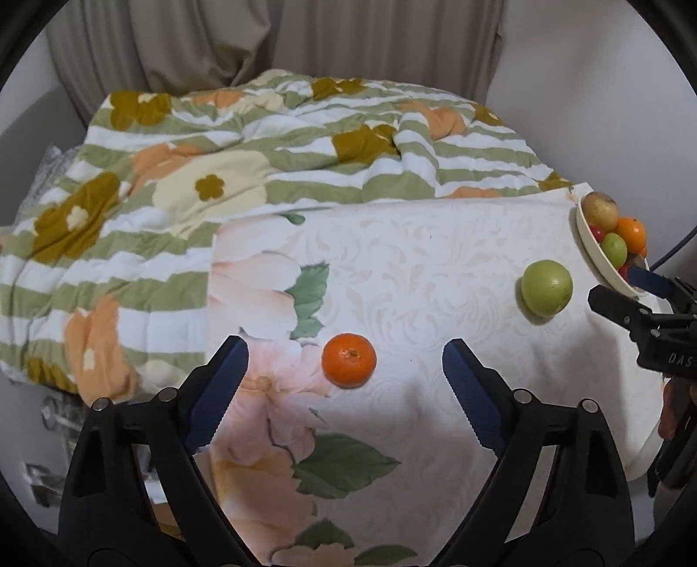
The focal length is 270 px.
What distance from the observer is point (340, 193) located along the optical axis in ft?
1.763

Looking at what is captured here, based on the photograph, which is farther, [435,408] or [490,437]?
[435,408]

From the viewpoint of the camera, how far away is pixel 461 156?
707mm

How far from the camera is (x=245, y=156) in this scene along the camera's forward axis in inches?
21.29

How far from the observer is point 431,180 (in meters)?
0.532

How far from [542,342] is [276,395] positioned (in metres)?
0.238

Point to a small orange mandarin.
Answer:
(349, 360)

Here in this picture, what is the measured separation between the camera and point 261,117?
657 mm

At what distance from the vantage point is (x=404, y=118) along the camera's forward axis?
2.259ft

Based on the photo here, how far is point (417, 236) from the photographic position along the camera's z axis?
0.843 feet

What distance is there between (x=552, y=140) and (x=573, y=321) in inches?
40.31

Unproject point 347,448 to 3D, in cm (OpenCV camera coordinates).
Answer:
(0.0, 12.2, 15.1)

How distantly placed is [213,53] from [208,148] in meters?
0.617

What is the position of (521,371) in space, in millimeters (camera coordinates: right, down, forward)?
(151, 91, 184)

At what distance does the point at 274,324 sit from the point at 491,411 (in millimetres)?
165

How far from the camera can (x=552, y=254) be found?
0.263 meters

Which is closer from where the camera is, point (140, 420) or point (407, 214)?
point (140, 420)

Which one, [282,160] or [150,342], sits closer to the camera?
[150,342]
